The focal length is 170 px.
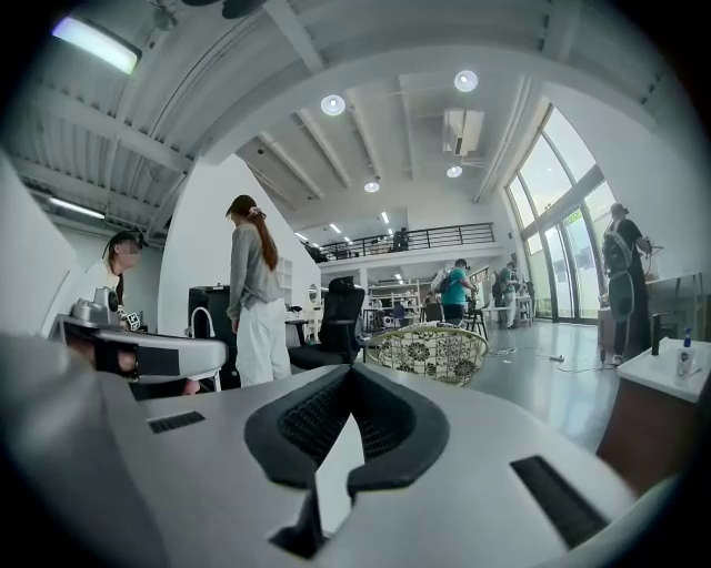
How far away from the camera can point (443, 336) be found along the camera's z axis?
49.5cm

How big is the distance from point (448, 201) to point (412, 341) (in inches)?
247.32

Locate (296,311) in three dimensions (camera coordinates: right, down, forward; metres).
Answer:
(-1.111, 0.544, 3.029)

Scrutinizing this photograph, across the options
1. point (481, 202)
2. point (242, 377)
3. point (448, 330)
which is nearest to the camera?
point (448, 330)

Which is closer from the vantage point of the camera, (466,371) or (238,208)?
(466,371)

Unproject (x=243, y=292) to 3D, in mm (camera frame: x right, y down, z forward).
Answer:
(-660, 59, 889)

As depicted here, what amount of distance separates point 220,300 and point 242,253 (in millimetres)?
794

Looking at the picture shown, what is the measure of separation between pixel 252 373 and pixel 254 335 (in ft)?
0.782

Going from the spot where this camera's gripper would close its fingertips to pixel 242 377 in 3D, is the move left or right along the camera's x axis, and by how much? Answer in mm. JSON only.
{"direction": "left", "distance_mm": 696}

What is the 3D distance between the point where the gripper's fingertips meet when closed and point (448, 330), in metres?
0.498

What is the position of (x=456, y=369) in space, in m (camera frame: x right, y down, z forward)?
(0.367, 0.320, 0.517)

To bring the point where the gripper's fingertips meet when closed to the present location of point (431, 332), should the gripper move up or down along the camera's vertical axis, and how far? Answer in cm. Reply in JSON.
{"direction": "down", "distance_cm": 10.9}

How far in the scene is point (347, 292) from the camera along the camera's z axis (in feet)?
5.373

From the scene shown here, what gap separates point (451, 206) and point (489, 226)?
1480mm

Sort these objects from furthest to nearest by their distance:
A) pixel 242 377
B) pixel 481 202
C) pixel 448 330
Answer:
pixel 481 202
pixel 242 377
pixel 448 330

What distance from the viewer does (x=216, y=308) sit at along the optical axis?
1.268 m

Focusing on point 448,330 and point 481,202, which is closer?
point 448,330

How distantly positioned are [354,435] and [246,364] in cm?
82.6

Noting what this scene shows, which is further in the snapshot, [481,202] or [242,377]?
[481,202]

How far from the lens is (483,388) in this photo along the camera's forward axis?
1218mm

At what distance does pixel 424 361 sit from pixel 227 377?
1.650 metres

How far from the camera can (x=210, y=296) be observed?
128.7 cm

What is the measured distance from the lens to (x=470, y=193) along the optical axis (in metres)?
4.826

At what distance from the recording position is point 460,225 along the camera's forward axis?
5.028 metres

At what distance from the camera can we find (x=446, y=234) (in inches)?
204.97

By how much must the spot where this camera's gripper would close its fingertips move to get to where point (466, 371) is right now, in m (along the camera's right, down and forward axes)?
(0.421, 0.279, 0.411)

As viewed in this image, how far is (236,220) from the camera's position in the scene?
0.942 m
